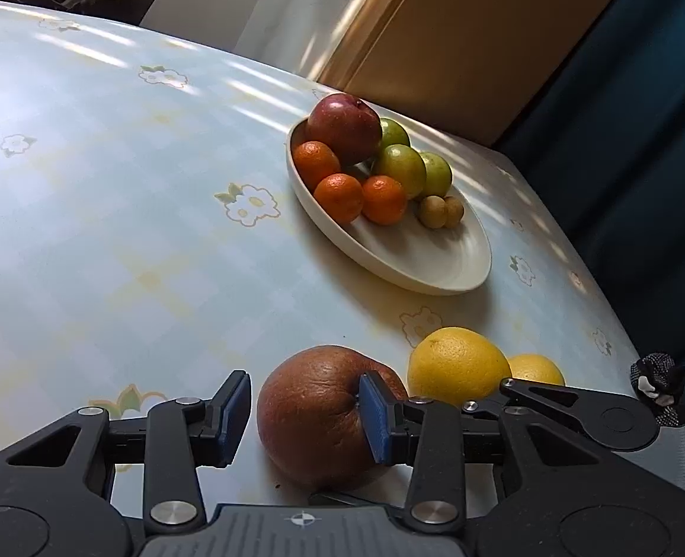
**Question:** Distance of the spot at [592, 353] from camera < 90 cm? Yes or no?
**Answer:** Yes

**Question:** Distance of the wrinkled brown-red apple located at [312, 420] from camera < 20 cm? Yes or no?
**Answer:** Yes

**Question:** Distance of the spot at [18, 136] from camera < 10 cm? Yes or no?
**Answer:** No

**Question:** Distance of the spot at [236, 13] from camera < 160 cm? Yes or no?
**Answer:** Yes

